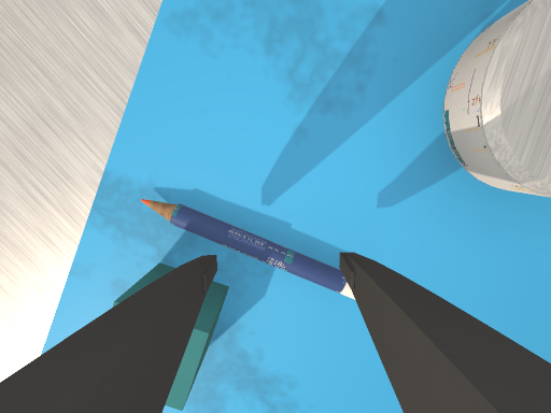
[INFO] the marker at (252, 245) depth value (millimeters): 142
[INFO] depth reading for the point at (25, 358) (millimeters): 176
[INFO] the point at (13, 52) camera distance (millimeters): 141
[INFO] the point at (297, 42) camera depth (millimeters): 134
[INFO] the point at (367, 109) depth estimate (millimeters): 138
